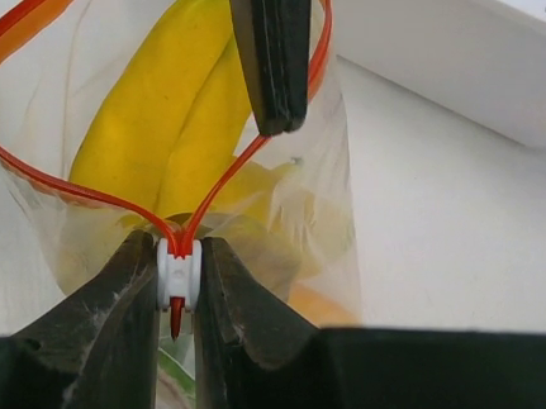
Compute the depth of the spot at pixel (533,191) in camera coordinates. [cm] ~48 centimeters
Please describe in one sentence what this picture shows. A dark gripper is positioned at a white slider on the red-orange drawstring of a translucent bag containing yellow items, set on a white surface.
How far is the small white slider located at (176,272) located from the spot at pixel (341,41)? [cm] ~38 centimeters
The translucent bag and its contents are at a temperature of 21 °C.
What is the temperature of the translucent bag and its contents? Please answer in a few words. 21 °C
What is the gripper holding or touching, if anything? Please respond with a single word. Slider
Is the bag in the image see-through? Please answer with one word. Yes
What distance separates the small white slider located at (176,272) from the camera? [cm] ~12 centimeters
